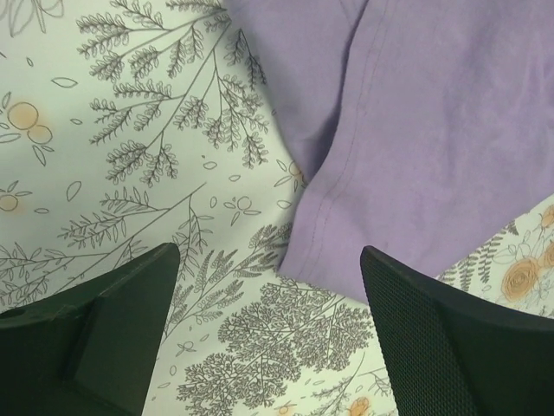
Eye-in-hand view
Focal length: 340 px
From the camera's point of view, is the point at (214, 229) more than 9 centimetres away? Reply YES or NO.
YES
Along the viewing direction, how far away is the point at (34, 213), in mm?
Estimated at 165 millimetres.
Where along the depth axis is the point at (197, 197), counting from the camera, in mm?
Maybe 186 millimetres.
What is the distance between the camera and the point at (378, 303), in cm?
Roughly 12.3 centimetres from the viewpoint.
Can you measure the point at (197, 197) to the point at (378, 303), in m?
Straight line: 0.110 metres.
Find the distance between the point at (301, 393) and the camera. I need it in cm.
About 25.1 centimetres from the camera.
